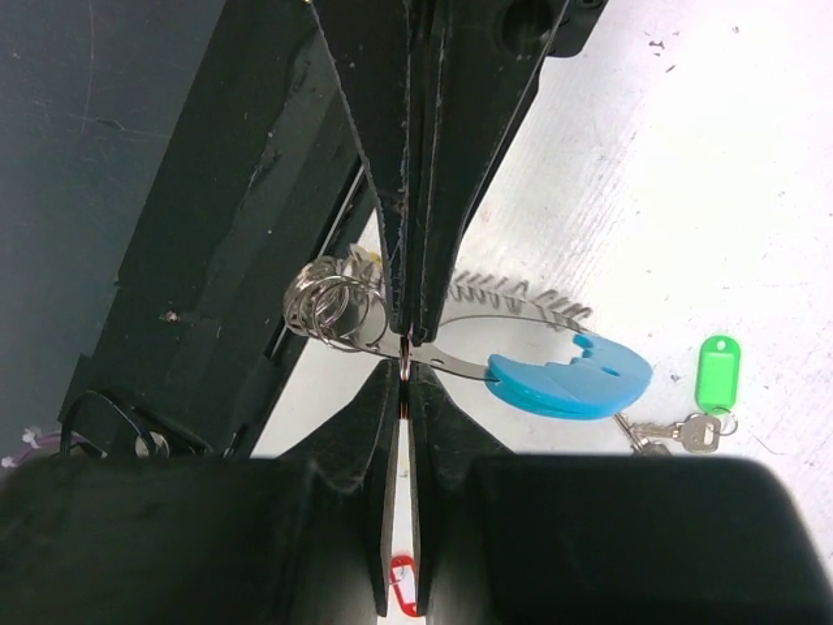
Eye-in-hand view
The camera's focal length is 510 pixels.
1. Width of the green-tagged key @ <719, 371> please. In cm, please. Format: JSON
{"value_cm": 2.4}
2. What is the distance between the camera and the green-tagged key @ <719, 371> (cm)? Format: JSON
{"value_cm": 31.1}
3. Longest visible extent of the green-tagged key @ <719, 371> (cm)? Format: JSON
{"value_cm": 4.8}
